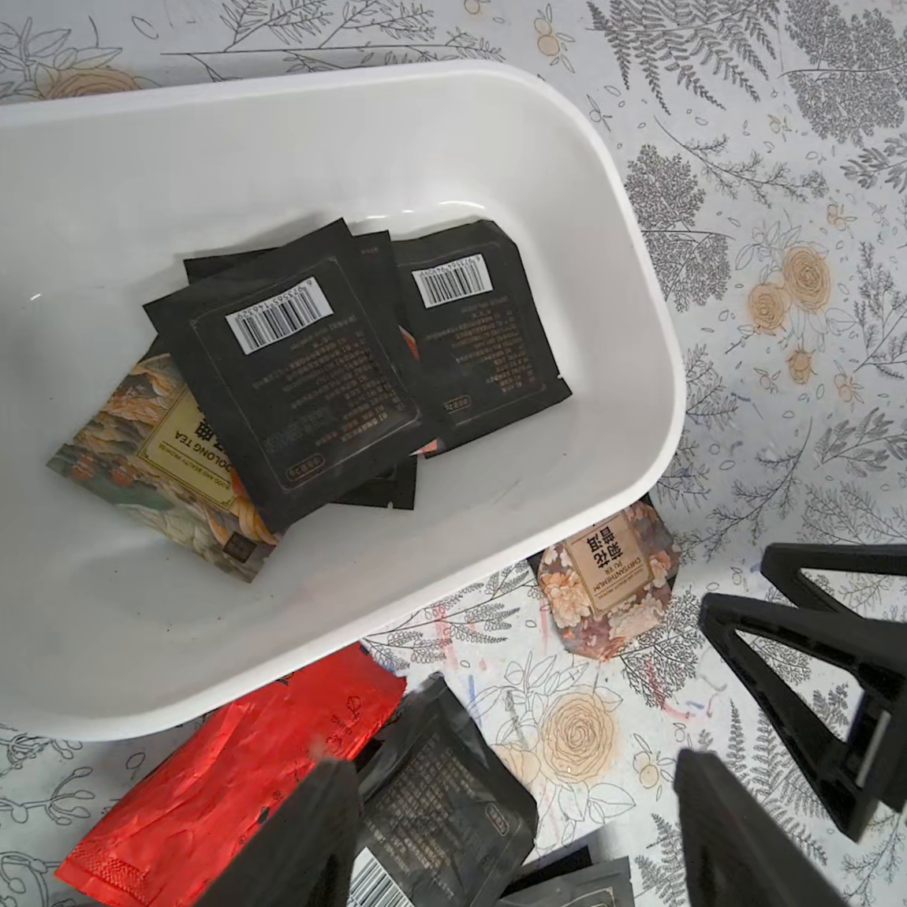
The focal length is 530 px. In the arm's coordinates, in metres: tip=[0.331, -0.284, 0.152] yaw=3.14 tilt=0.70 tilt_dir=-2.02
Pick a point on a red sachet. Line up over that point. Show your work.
Red sachet: pixel (159, 849)
Going straight down, the gripper lands at: (393, 654)
Offset right in the picture ≈ -0.076 m
Offset up in the picture ≈ -0.047 m
Picture right, in the arm's axes = (cos(yaw), sin(yaw)) = (cos(3.14), sin(3.14)) = (-1.000, 0.002)
Picture up, in the arm's axes = (-sin(yaw), cos(yaw)) = (-0.002, -1.000)
Move = offset right × picture right + offset up × picture up = -0.076 × (-1.000, 0.002) + (-0.047) × (-0.002, -1.000) = (0.076, 0.047) m
New position = tip + move = (0.331, -0.284) + (0.076, 0.047) = (0.407, -0.237) m
Distance to move = √(0.076² + 0.047²) = 0.089 m
Lined up before moving (within 0.02 m)? 0.089 ≥ 0.02, so no
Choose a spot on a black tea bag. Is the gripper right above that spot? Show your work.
Black tea bag: pixel (469, 307)
Going straight down, the gripper lands at: (393, 654)
Offset right in the picture ≈ 0.028 m
Offset up in the picture ≈ 0.142 m
Picture right, in the arm's axes = (cos(yaw), sin(yaw)) = (cos(3.14), sin(3.14)) = (-1.000, 0.002)
Picture up, in the arm's axes = (-sin(yaw), cos(yaw)) = (-0.002, -1.000)
Move = offset right × picture right + offset up × picture up = 0.028 × (-1.000, 0.002) + 0.142 × (-0.002, -1.000) = (-0.028, -0.142) m
New position = tip + move = (0.331, -0.284) + (-0.028, -0.142) = (0.303, -0.426) m
Distance to move = √((-0.028)² + (-0.142)²) = 0.145 m
Lined up (within 0.02 m)? 0.145 ≥ 0.02, so no
